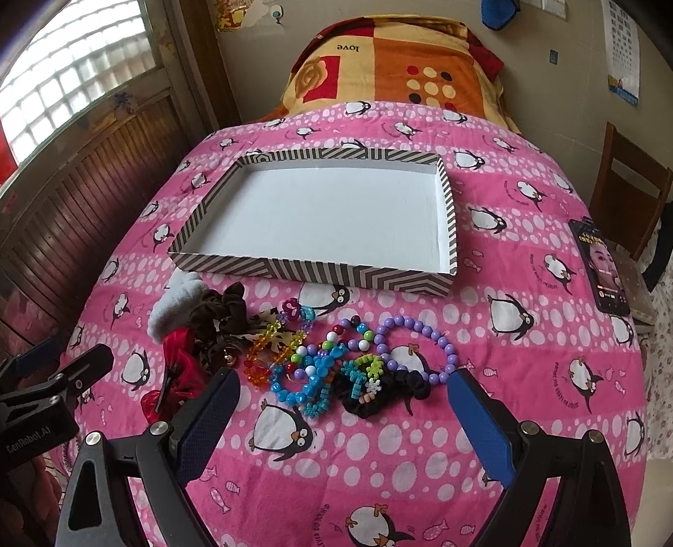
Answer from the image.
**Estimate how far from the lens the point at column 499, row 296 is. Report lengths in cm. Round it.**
Roughly 24 centimetres from the viewpoint.

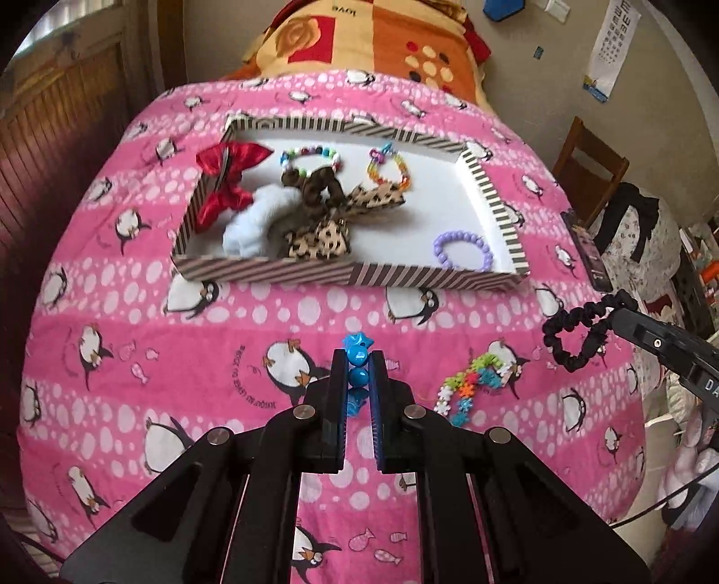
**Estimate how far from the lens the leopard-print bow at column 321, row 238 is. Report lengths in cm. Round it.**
Roughly 21 centimetres from the viewpoint.

